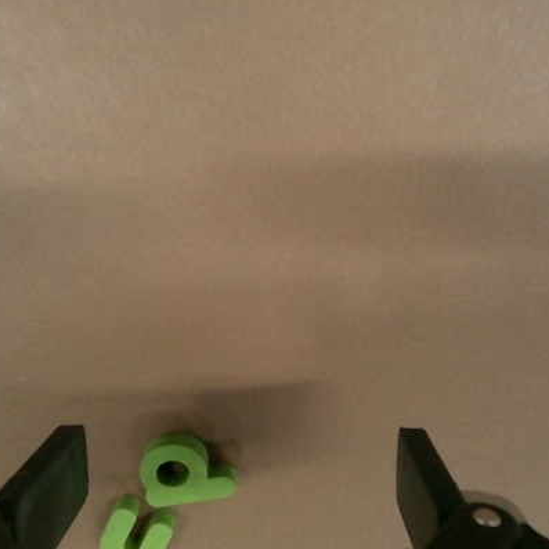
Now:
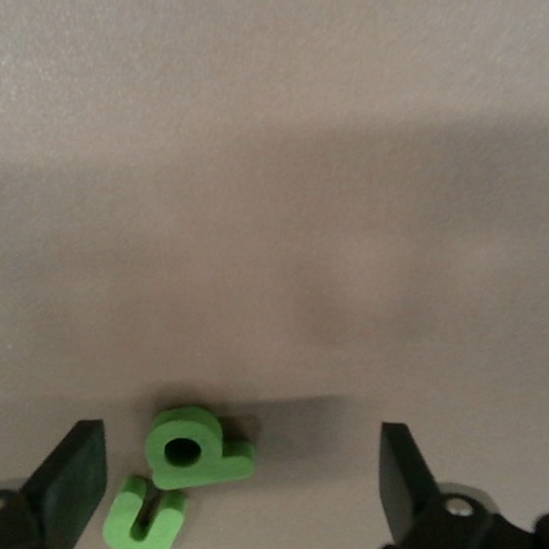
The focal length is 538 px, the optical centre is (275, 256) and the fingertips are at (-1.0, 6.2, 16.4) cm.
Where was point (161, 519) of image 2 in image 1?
[152, 533]
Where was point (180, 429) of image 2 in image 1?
[171, 453]
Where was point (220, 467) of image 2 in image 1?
[205, 486]
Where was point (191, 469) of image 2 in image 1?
[180, 488]
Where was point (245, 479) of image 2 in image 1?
[228, 495]
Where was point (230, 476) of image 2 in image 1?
[214, 494]
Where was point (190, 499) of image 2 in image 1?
[178, 515]
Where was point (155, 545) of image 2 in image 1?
out of view
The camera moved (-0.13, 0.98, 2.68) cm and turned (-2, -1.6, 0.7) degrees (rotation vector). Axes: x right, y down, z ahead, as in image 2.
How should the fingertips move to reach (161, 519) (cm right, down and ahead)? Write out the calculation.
Same point in image 1: (152, 533)
Lens distortion: small
Without the rotation = (152, 533) rotated by (2, 1.6, -0.7) degrees = (173, 509)
Shift in x = 173 - 161 = 12 px
Pixels from centre = 173 - 275 = -102 px
Depth = (focal length · move right - pixels from centre · move ahead) / shift = (538 · (-0.13) - (-102) · 2.68) / 12 = (-69.94 - (-273.36)) / 12 = 203.42 / 12 = 17.0 cm
Right of the camera = (x - centre x) · depth / focal length = (161 - 275) · 17.0 / 538 = -3.6 cm
Down from the camera = (y - centre y) · depth / focal length = (519 - 256) · 17.0 / 538 = 8.3 cm
From the fingertips = (right, down, depth) - fingertips = (-3.6, 8.3, 17.0) - (-1.0, 6.2, 16.4) = (-2.6, 2.1, 0.6) cm
Between the fingers? no
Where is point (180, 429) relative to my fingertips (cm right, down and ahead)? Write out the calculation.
Same point in image 1: (171, 453)
Lens distortion: small
Without the rotation = (171, 453) rotated by (2, 1.6, -0.7) degrees = (190, 432)
Shift in x = 190 - 180 = 10 px
Pixels from centre = 190 - 275 = -85 px
Depth = (focal length · move right - pixels from centre · move ahead) / shift = (538 · (-0.13) - (-85) · 2.68) / 10 = (-69.94 - (-227.8)) / 10 = 157.86 / 10 = 15.8 cm
Right of the camera = (x - centre x) · depth / focal length = (180 - 275) · 15.8 / 538 = -2.8 cm
Down from the camera = (y - centre y) · depth / focal length = (429 - 256) · 15.8 / 538 = 5.1 cm
From the fingertips = (right, down, depth) - fingertips = (-2.8, 5.1, 15.8) - (-1.0, 6.2, 16.4) = (-1.8, -1.1, -0.6) cm
Between the fingers? maybe
